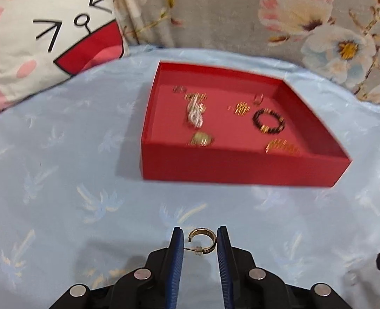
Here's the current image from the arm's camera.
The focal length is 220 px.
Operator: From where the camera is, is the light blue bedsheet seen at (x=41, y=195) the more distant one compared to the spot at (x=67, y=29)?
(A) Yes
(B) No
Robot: (B) No
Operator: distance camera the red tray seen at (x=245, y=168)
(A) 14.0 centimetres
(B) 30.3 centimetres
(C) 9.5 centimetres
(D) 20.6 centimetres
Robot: (D) 20.6 centimetres
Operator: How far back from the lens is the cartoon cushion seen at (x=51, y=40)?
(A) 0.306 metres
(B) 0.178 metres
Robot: (A) 0.306 metres
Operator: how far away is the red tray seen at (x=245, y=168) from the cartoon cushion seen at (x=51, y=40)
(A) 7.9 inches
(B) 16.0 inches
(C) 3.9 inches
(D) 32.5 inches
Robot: (B) 16.0 inches
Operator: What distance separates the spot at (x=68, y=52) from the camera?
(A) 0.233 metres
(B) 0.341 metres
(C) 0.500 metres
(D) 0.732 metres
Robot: (B) 0.341 metres
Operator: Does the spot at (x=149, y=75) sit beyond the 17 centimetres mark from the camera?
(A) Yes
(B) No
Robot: (A) Yes
